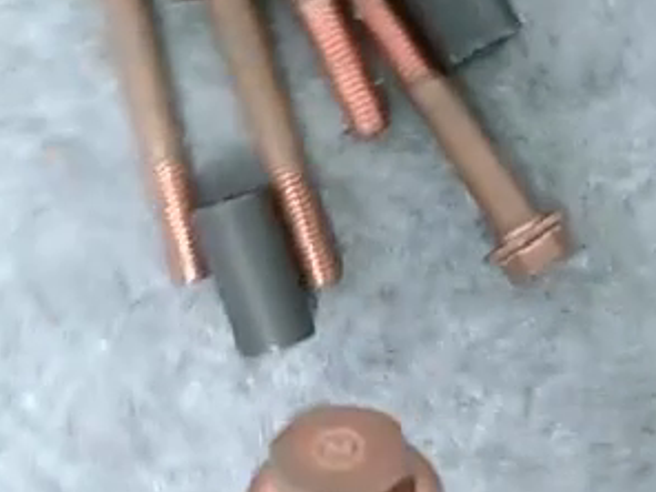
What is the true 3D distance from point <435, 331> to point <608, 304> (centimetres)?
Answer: ~3.9 centimetres
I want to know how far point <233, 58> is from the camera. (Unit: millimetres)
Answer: ~212 millimetres
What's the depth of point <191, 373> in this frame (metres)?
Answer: ~0.234 metres
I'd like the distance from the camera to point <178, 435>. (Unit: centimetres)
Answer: ~23.6 centimetres
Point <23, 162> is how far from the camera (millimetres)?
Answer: ~234 millimetres
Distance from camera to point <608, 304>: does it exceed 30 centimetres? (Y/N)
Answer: N
